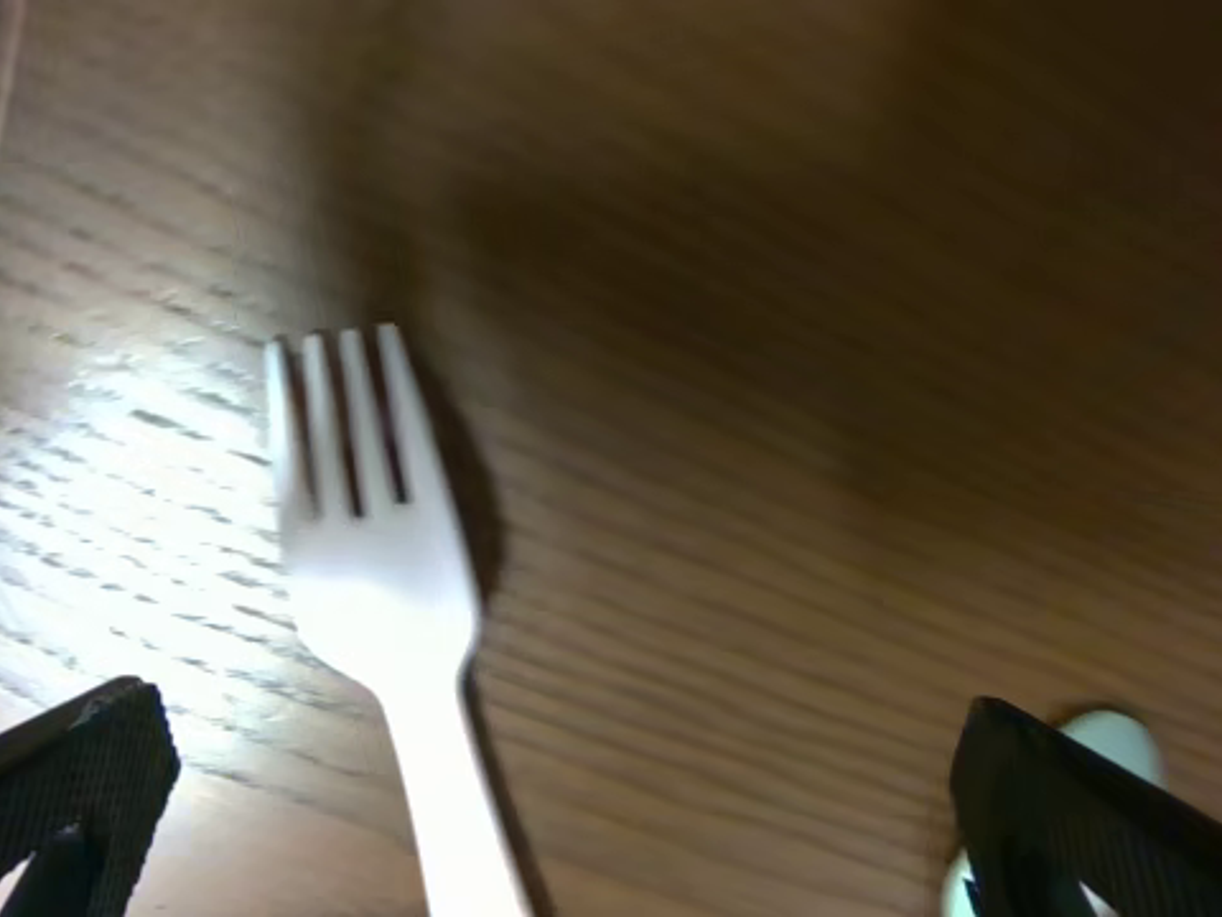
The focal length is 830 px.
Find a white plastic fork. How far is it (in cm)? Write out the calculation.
Location: (385, 594)
Edge pixels: (306, 645), (481, 612)
Size in pixels = √((481 - 306)² + (645 - 612)²) = 178 px
Actual size ≈ 2.6 cm
Distance from the camera = focal length · actual size / size in pixels = 830 · 2.6 / 178 = 12.1 cm
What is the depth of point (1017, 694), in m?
0.145
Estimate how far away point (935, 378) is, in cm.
12.2
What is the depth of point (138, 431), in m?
0.116
